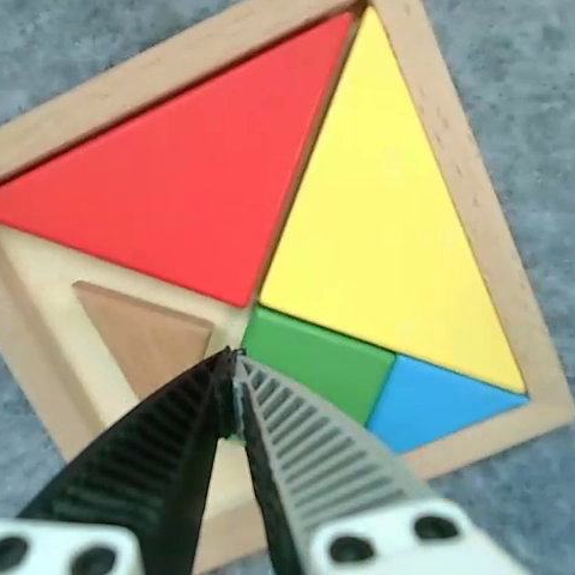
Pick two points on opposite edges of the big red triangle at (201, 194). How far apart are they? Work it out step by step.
Actual size ≈ 4.6 cm
Edge pixels: (156, 106), (252, 295)
Size in pixels = sqrt((252 - 156)^2 + (295 - 106)^2) = 212 px
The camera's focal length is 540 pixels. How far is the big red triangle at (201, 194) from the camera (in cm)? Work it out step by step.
Depth = focal length * actual size / size in pixels = 540 * 4.6 / 212 = 11.7 cm
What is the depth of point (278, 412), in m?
0.105
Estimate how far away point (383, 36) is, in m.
0.114
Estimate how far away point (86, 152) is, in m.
0.119
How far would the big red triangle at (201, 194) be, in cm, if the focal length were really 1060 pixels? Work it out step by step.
Depth = focal length * actual size / size in pixels = 1060 * 4.6 / 212 = 23.0 cm
